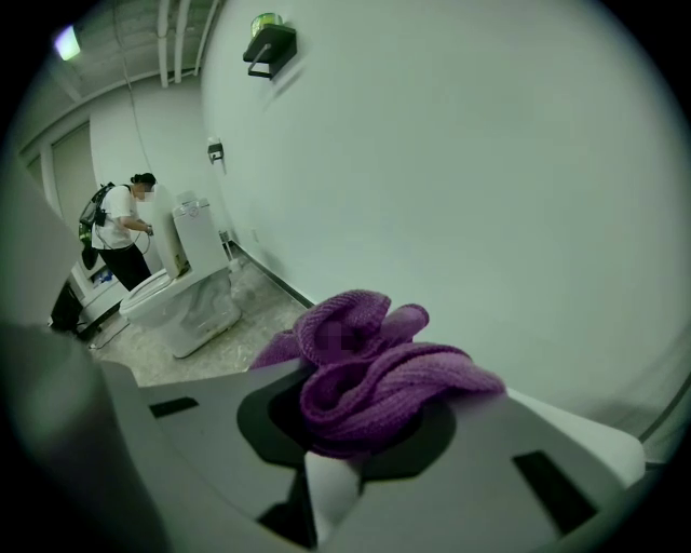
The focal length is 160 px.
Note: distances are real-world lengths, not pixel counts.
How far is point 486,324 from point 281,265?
0.950 m

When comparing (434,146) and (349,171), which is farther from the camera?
(349,171)

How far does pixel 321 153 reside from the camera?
0.359 metres

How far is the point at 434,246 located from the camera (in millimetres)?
291

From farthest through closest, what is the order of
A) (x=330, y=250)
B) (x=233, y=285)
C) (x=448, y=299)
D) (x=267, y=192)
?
(x=233, y=285) > (x=267, y=192) > (x=330, y=250) > (x=448, y=299)

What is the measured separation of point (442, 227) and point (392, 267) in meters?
0.153

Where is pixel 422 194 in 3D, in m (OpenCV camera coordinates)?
(0.132, -0.148, 0.259)

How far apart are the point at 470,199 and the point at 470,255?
96 mm

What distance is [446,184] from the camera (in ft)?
0.729

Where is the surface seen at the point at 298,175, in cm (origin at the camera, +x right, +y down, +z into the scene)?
(-15.7, -32.5, 45.7)

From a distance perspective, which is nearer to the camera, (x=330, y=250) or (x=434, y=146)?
(x=434, y=146)

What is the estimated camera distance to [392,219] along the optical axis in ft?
1.073

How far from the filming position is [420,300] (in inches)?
14.69

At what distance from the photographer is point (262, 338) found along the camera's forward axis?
0.759 meters

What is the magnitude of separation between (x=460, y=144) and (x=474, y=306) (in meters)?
0.290

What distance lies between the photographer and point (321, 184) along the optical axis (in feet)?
1.360

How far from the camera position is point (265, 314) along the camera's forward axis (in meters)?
0.902
